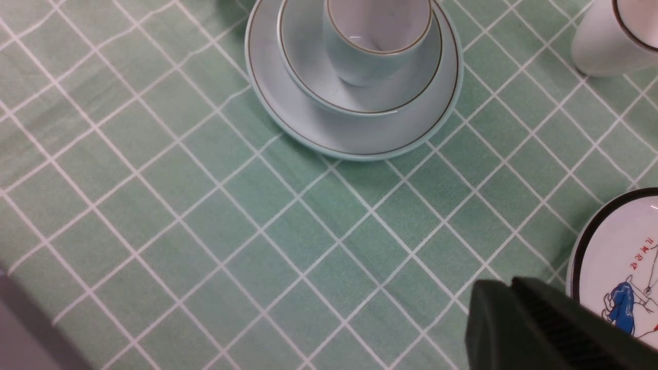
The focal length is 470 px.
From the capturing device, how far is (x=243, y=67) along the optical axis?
0.39 metres

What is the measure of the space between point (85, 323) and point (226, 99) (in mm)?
196

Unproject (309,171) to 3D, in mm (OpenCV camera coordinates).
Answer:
(-24, -18, 379)

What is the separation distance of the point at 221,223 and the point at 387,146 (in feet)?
0.47

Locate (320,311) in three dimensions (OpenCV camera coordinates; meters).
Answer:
(-0.014, 0.091, 0.359)

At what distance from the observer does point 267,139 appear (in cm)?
37.9

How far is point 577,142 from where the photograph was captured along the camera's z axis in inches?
16.81

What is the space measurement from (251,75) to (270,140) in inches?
2.05

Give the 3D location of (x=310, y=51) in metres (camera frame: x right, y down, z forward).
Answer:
(-0.022, -0.115, 0.378)

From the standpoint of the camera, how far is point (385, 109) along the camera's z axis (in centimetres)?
36.7

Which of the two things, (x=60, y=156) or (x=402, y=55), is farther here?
(x=60, y=156)

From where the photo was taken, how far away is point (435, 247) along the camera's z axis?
1.262 ft

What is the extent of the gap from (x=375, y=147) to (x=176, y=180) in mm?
158

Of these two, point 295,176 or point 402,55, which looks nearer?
point 402,55

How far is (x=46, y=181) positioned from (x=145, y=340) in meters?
0.14

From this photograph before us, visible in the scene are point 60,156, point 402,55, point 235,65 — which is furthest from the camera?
point 235,65

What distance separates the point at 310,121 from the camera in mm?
375

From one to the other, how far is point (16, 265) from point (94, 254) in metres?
0.05

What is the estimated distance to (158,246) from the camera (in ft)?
1.15

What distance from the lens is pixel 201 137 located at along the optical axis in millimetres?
372

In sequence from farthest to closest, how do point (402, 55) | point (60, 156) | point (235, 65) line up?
point (235, 65), point (60, 156), point (402, 55)

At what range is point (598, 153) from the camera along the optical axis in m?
0.43
